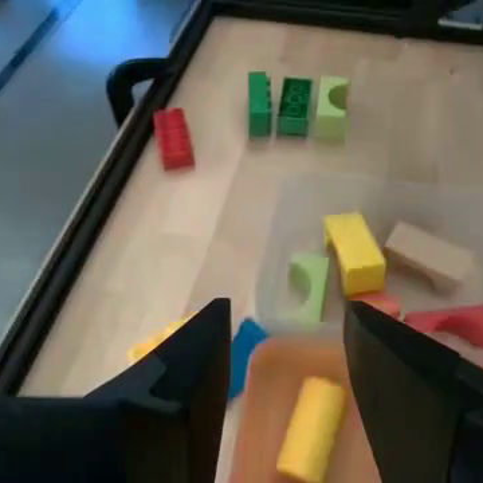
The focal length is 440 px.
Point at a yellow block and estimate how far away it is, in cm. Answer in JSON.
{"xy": [318, 413], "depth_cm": 27.4}
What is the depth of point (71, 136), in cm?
167.4
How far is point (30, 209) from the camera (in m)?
1.493
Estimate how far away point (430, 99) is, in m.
0.463
